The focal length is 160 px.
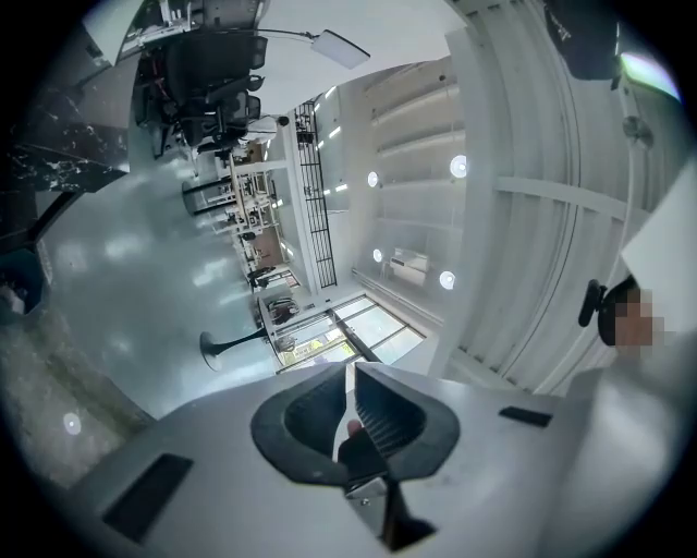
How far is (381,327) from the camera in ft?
18.37

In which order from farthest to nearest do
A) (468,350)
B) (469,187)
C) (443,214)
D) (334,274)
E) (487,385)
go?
(334,274)
(443,214)
(468,350)
(487,385)
(469,187)

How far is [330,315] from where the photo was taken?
244.18 inches

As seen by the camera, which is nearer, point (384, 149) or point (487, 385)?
point (487, 385)

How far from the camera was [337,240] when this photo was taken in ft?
22.93

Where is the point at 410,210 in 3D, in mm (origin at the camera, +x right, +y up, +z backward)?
(2102, 2539, -5428)

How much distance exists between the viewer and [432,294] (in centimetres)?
546.7

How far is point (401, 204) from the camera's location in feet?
18.44

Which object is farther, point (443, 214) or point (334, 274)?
point (334, 274)

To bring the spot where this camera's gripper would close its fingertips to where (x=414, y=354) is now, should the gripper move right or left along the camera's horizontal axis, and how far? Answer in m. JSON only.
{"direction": "right", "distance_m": 1.652}

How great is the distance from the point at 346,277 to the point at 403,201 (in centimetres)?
421.5

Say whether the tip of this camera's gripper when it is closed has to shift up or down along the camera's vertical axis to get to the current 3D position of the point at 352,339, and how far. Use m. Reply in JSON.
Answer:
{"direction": "down", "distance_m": 1.786}

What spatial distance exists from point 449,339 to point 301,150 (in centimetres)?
723.5

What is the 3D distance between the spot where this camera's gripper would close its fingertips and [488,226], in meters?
1.57

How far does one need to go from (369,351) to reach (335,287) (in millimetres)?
3714

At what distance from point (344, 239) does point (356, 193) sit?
2.01 meters

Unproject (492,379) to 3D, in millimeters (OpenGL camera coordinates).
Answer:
(1663, -1154, -1400)

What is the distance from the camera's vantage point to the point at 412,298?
5685 millimetres

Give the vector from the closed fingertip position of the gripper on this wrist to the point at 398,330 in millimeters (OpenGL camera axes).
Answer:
(1565, -1594, -5180)

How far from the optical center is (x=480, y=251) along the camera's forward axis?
1167mm

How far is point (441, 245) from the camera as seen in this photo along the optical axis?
15.579 feet

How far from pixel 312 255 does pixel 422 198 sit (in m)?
4.62

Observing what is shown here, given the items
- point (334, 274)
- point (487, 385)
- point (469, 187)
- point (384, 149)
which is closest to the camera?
point (469, 187)

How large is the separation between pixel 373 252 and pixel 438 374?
6077 mm

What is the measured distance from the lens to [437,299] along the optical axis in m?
5.34

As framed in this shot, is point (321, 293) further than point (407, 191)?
Yes

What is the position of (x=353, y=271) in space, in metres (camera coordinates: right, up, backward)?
(0.109, 0.480, -7.950)
